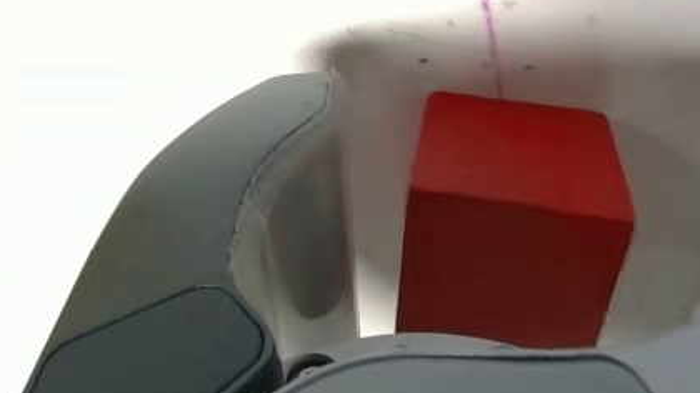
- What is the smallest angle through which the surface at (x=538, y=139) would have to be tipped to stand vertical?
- 2 deg
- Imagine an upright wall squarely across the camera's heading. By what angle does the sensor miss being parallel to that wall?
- 53 deg
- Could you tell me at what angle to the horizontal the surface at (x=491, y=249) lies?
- 10 deg
